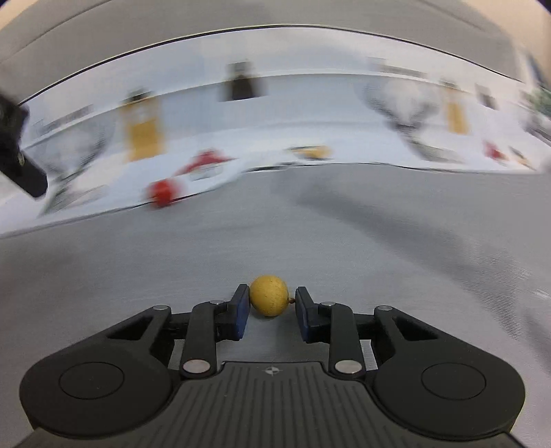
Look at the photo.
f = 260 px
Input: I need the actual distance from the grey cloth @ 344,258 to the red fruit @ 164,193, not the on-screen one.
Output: Around 19.0 cm.
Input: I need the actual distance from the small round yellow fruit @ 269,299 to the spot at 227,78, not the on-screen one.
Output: Around 34.2 cm.
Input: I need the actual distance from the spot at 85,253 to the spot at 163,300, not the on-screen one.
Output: Around 11.7 cm.
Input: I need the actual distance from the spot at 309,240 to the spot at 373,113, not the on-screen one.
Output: Around 31.5 cm.
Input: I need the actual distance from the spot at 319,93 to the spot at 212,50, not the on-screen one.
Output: Around 18.3 cm.
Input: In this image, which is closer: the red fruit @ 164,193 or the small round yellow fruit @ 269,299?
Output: The small round yellow fruit.
